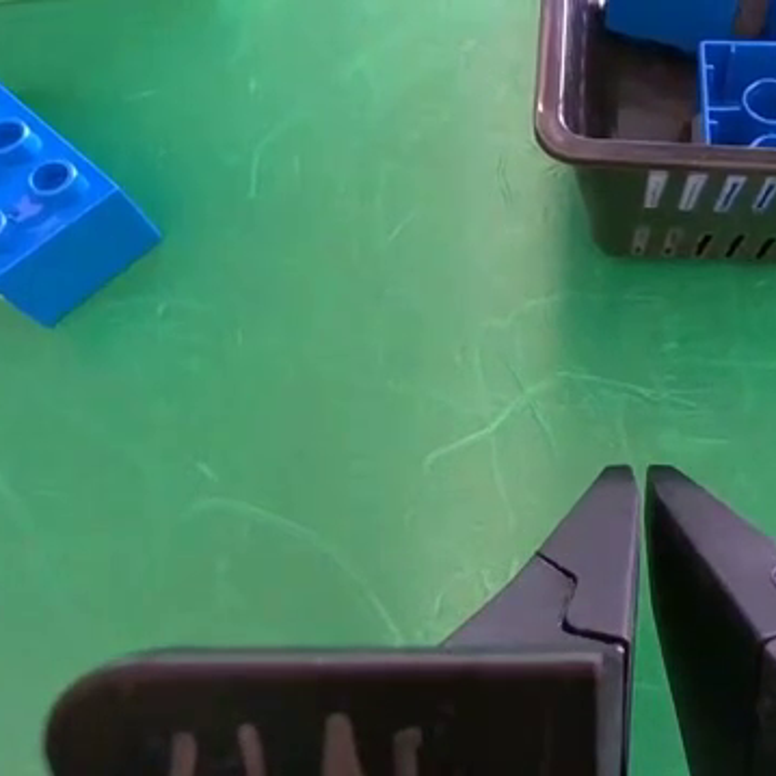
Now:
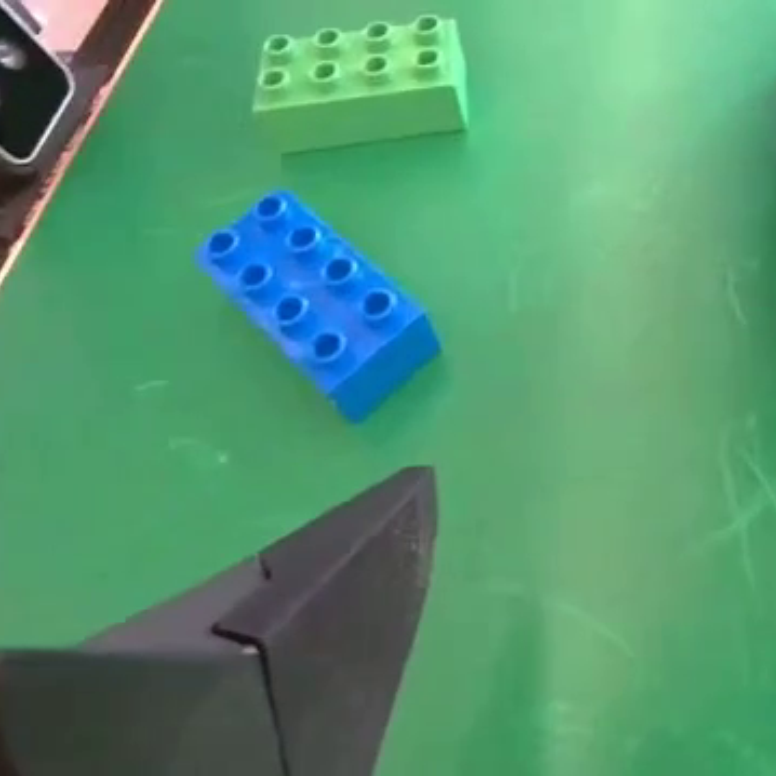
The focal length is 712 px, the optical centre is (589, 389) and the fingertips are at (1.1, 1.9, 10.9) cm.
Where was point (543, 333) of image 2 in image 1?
[287, 221]
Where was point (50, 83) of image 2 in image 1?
out of view
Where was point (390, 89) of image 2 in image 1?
out of view
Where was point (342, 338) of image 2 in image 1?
[2, 217]
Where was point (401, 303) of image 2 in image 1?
[84, 178]
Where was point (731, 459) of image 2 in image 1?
[487, 360]
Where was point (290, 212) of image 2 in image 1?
out of view
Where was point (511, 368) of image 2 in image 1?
[244, 260]
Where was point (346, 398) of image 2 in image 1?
[20, 292]
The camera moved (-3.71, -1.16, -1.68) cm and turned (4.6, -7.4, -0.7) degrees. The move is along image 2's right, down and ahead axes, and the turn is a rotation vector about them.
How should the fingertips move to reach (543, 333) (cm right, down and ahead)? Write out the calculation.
Match in image 1: (287, 221)
Lens distortion: small
With the camera's turn undone = (287, 221) rotated by (-4.6, 7.4, 0.7) degrees = (396, 283)
Parallax in x = 396 - 543 = -147 px
Pixels from centre = 396 - 589 = -193 px
Depth = (focal length × move right - pixels from centre × move ahead) / parallax = (712 × (-3.71) - (-193) × (-1.68)) / (-147) = (-2641.52 - 324.24) / (-147) = -2965.76 / (-147) = 20.2 cm
Right of the camera = (x - centre x) × depth / focal length = (543 - 589) × 20.2 / 712 = -1.3 cm
Down from the camera = (y - centre y) × depth / focal length = (333 - 389) × 20.2 / 712 = -1.6 cm
From the fingertips = (right, down, depth) - fingertips = (-1.3, -1.6, 20.2) - (1.1, 1.9, 10.9) = (-2.4, -3.5, 9.3) cm
Is that point where the fingertips would close? no
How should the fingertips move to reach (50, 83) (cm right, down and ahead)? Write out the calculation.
Match in image 1: out of view, so can't triangulate
Estimated depth ≈ 23.1 cm
Right of the camera ≈ -17.7 cm
Down from the camera ≈ -10.1 cm
From the fingertips = (right, down, depth) - fingertips = (-17.7, -10.1, 23.1) - (1.1, 1.9, 10.9) = (-18.8, -12.0, 12.2) cm
Is that point where the fingertips would close? no
